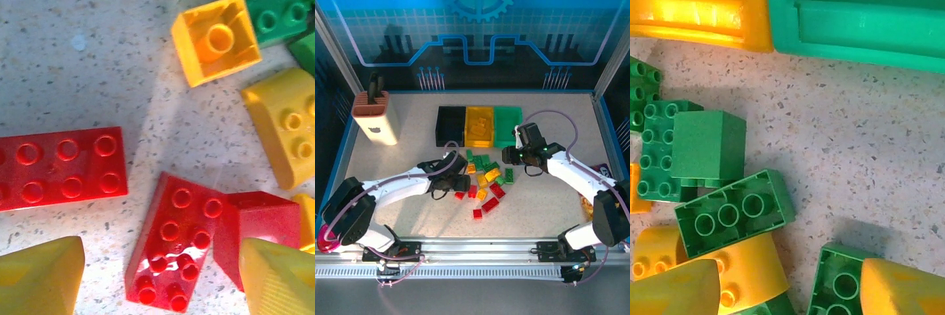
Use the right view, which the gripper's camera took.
Query: Along the approach direction, how far is the yellow curved brick at column 752, row 273 past the fingertips (meters)?
Result: 0.059m in the pointing direction.
Query: To center the upturned green brick at column 835, row 304 on the gripper's axis, what sideways and vertical motion is required (meters)?
Result: 0.024m to the right and 0.073m down, roughly.
Query: The upturned green brick at column 835, row 304: how far in front of the fingers, along the direction the hand points (meters)?
Result: 0.051m forward.
Query: For the yellow curved brick at column 752, row 273, what's the left/right correction for the gripper (meters)?
Result: Close to 0.018m to the left.
